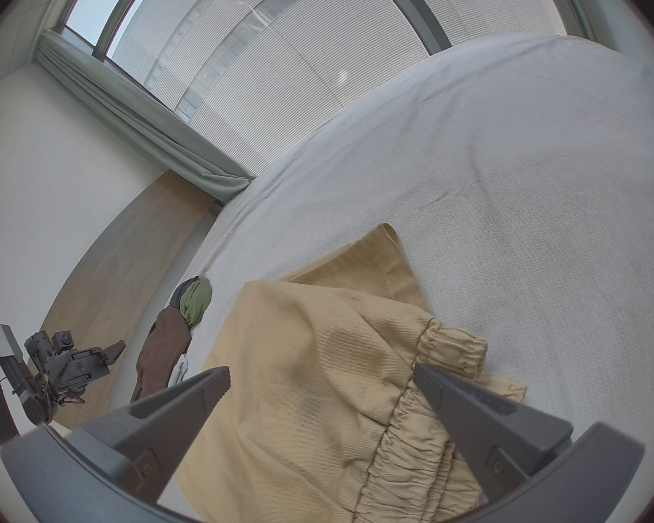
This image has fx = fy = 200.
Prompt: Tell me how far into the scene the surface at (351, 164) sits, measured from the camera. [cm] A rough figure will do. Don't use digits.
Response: thirty-three centimetres

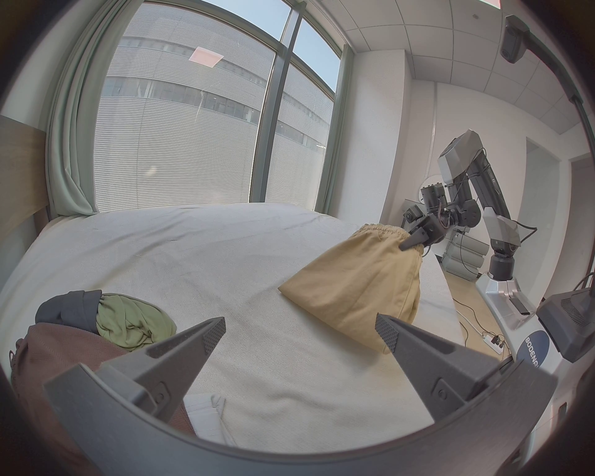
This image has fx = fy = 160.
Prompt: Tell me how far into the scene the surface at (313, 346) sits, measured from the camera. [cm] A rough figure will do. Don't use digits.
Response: twenty-three centimetres

